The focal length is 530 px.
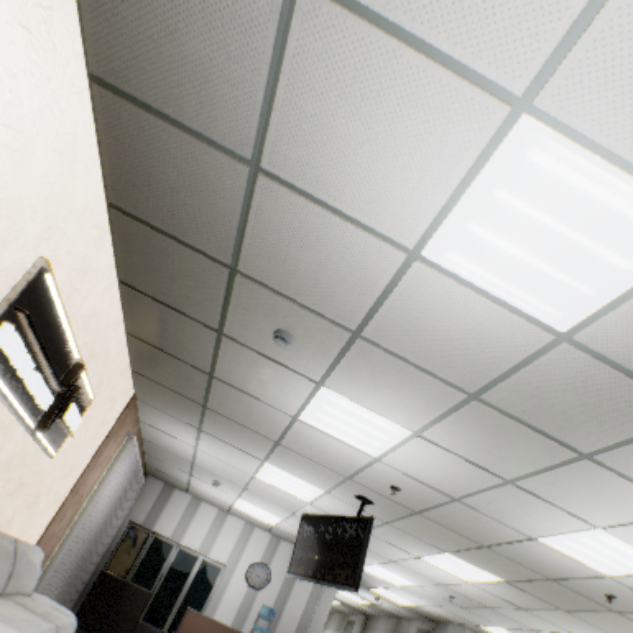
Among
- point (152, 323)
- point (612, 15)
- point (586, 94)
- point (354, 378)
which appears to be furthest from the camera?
point (152, 323)

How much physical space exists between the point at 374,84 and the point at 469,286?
123cm

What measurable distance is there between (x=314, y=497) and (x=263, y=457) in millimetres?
1190

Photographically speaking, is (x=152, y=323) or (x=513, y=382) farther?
(x=152, y=323)

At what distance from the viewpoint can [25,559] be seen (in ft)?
16.4

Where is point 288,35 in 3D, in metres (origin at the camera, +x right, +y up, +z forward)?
(-0.12, 1.15, 2.41)

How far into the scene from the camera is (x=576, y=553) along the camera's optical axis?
17.8 feet

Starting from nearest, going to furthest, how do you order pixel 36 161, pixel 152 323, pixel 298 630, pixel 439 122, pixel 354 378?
pixel 439 122, pixel 36 161, pixel 354 378, pixel 152 323, pixel 298 630

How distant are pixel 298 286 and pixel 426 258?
3.32 ft

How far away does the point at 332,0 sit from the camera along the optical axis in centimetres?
223

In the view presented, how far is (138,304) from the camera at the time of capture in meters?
4.92

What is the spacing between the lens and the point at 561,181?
237 cm

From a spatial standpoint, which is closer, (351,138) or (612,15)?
(612,15)

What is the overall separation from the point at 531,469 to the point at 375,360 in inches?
68.6

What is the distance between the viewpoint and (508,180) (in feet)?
8.08

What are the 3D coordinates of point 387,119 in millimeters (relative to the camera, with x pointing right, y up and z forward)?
(315, 851, 2491)

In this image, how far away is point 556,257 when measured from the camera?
8.74 feet

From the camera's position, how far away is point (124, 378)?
20.8 feet

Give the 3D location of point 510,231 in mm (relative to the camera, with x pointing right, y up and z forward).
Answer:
(952, 398, 2660)

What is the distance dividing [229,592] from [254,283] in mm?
9236

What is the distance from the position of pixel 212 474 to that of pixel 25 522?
4.02 meters

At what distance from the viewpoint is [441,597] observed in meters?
9.82

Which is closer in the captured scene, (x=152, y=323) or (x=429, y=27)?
(x=429, y=27)
